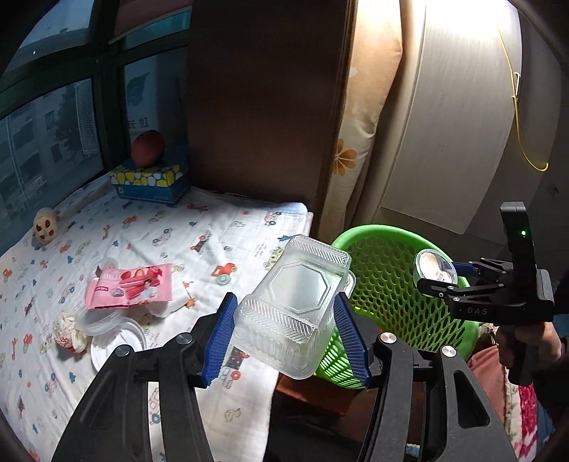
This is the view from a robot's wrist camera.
(1) Taking 10 cm as the threshold, is the pink wrapper at 130,286 beyond it from the camera?
Solution: yes
(2) Quick sanity check: the patterned bed sheet at 213,227 more than 20 cm out from the camera?
Solution: yes
(3) what depth is the tissue box at 151,181 at
[centimetres] No need to be exact.
Solution: 41 cm
(4) I'm wondering how far the patterned bed sheet at 213,227 is from the surface at 434,221. [centimetres] No need to be exact.
Solution: 69 cm
(5) Please report the distance between the lens and the surface at 238,398. [centimetres] No need to be exact.
Solution: 19 cm
(6) Q: distance between the tissue box at 151,181 and the pink wrapper at 130,286? [centimetres] No need to be exact.
Solution: 27 cm
(7) Estimate how far the surface at 284,91 lies from the surface at 238,398 in the physical scene. [centimetres] No need to be exact.
Solution: 45 cm
(8) What's the 3D distance the surface at 373,183 to the surface at 239,175? [centimetres] No need to be exact.
Solution: 52 cm
